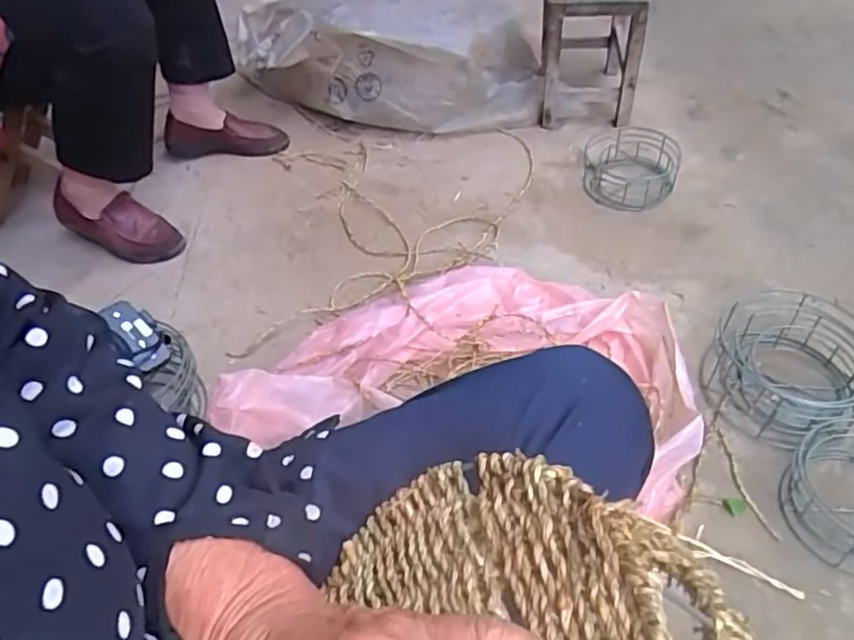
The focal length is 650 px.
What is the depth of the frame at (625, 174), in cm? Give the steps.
Endpoints: (582, 166), (680, 166)
Actual size ~ 19.8 cm
Size in pixels = 680 - 582 = 98 px
Depth = focal length * actual size / size in pixels = 650 * 19.8 / 98 = 131.3 cm
